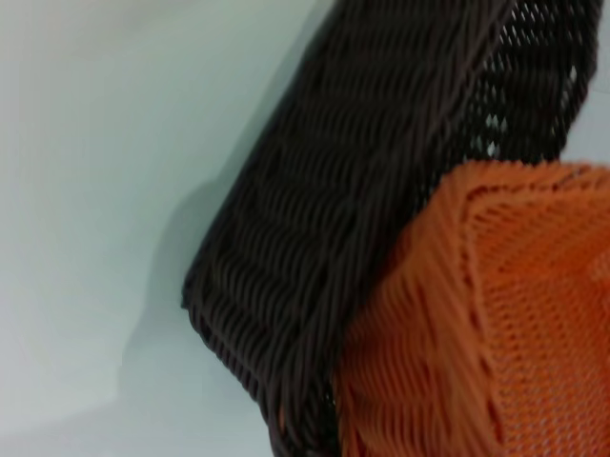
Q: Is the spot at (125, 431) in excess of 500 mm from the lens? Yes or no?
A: No.
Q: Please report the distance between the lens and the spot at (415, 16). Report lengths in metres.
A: Approx. 0.242 m.
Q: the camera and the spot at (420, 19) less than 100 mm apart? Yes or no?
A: No.
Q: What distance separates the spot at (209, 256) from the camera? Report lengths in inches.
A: Approx. 10.6 in.
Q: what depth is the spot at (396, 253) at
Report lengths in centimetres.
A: Approx. 21.0 cm.
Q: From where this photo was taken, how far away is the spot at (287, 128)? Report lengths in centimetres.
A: Approx. 27.1 cm.
